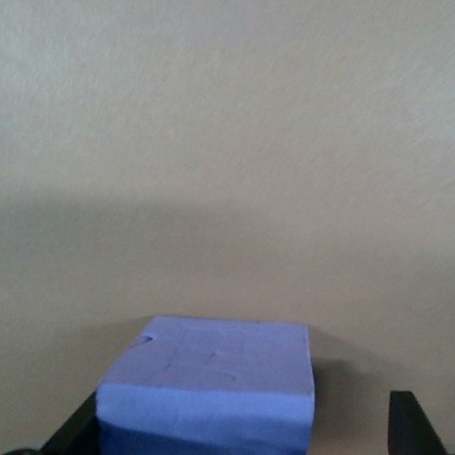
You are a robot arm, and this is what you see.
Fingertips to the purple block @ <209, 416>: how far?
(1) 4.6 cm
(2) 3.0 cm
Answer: (1) 4.6 cm
